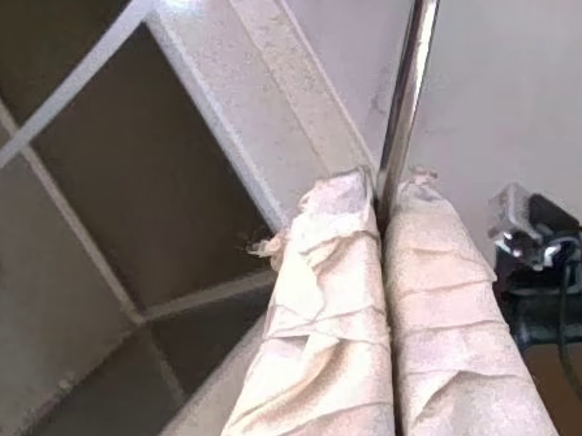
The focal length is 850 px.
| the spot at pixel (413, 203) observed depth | 0.12 m |
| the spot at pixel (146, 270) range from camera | 0.88 m |
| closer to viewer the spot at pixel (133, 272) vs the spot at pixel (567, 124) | the spot at pixel (567, 124) |
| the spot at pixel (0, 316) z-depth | 0.80 m |
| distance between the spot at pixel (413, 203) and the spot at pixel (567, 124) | 0.68 m |
